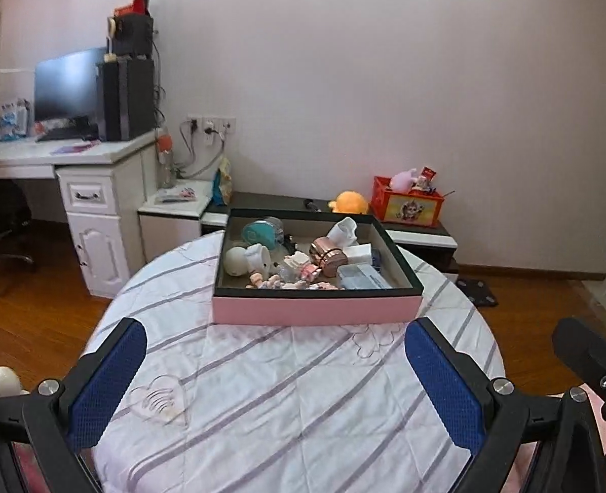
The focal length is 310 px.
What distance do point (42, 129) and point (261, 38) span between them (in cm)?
141.8

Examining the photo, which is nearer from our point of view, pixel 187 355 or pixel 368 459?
pixel 368 459

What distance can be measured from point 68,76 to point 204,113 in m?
0.79

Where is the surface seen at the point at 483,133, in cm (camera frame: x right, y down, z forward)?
(101.8, -60.2, 144.6)

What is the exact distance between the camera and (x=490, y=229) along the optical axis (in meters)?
1.73

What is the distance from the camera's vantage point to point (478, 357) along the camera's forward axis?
0.36 m

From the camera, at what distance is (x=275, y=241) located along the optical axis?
53.1 centimetres

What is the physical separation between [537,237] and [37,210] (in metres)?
3.58

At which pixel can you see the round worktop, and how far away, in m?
(296, 429), 0.269 m

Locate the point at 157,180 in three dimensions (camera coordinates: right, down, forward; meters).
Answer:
(-0.714, -0.324, 1.399)

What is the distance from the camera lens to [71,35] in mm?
1085

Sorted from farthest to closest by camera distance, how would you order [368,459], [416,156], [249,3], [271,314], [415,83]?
[416,156]
[415,83]
[249,3]
[271,314]
[368,459]

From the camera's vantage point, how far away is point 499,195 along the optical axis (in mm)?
1619

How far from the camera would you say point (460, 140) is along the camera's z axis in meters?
1.47

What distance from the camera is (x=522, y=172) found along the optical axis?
5.075 feet

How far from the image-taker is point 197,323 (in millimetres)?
376

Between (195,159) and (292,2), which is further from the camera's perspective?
(195,159)

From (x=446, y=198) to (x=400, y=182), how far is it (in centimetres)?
40.8
